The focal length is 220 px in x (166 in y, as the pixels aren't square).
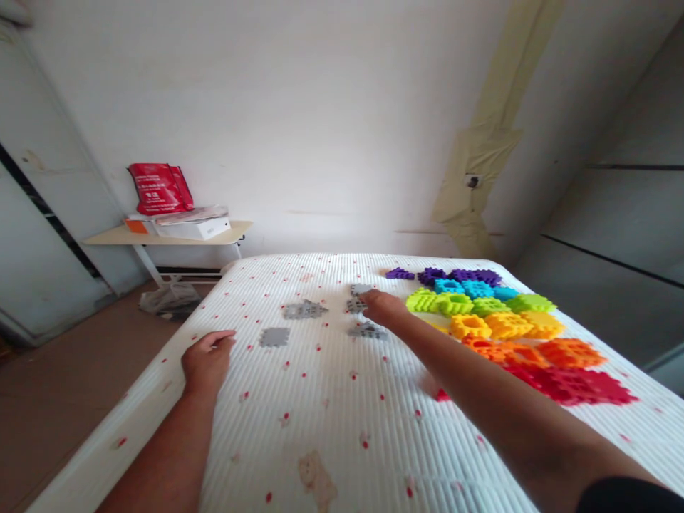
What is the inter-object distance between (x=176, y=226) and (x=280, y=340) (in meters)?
1.038

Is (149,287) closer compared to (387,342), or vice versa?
(387,342)

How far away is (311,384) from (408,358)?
0.173 m

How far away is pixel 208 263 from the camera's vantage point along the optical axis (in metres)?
1.550

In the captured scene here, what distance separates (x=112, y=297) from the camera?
1421 millimetres

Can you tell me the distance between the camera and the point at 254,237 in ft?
4.830

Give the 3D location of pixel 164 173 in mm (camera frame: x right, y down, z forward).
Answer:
(-943, -581, 1101)

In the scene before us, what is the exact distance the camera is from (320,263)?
70.6cm

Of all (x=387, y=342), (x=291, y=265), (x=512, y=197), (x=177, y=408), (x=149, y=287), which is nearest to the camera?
(x=177, y=408)

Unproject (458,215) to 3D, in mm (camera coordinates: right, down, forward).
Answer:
(648, -308, 1318)

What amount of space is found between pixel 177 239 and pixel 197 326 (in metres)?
0.920

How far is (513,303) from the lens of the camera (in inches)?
20.23

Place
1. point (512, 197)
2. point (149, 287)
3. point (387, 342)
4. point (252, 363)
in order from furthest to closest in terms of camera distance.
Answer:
point (149, 287) > point (512, 197) > point (387, 342) > point (252, 363)

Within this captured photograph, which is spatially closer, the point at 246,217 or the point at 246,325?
the point at 246,325

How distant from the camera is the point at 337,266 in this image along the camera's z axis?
2.274 feet

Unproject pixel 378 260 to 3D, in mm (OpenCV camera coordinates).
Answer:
(116, 19, 738)

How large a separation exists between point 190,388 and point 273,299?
0.274 metres

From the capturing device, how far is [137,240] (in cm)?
120.2

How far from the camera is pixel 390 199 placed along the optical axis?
4.557 feet

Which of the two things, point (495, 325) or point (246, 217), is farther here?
point (246, 217)

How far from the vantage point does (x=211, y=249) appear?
4.897 feet

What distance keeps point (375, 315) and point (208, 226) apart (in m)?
1.038

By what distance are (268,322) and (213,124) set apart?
1587 mm
